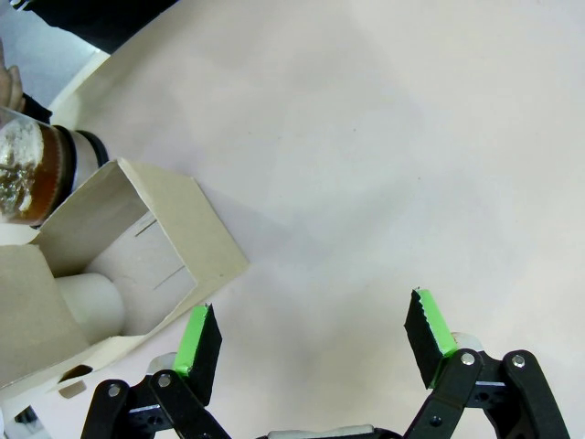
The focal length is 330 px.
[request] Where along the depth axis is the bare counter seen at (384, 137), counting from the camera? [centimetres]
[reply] Around 23.5 centimetres.
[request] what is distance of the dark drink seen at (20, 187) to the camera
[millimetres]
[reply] Around 180 millimetres.
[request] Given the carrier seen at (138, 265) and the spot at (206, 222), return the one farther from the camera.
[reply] The carrier seen at (138, 265).
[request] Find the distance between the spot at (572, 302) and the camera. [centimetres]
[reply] Around 20.1 centimetres.
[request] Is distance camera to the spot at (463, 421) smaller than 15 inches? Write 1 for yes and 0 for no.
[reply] 1
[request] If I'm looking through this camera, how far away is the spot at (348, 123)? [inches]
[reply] Around 9.4 inches.
